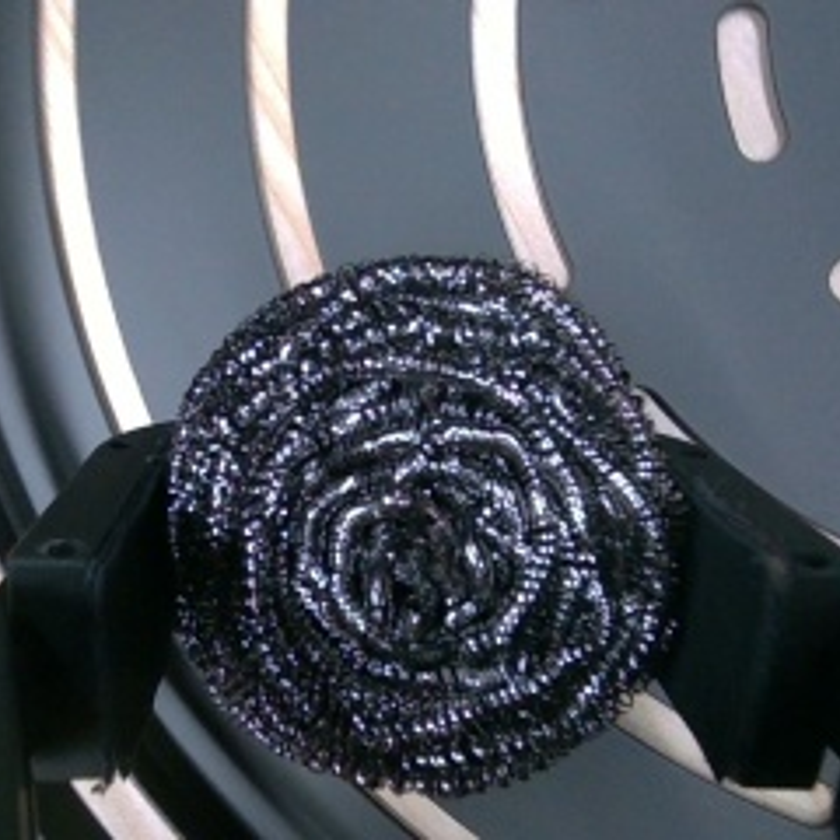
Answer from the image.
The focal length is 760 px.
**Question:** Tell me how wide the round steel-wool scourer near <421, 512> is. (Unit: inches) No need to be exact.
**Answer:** Approximately 2 in.

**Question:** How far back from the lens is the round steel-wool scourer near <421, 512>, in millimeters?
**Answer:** 66 mm or so.

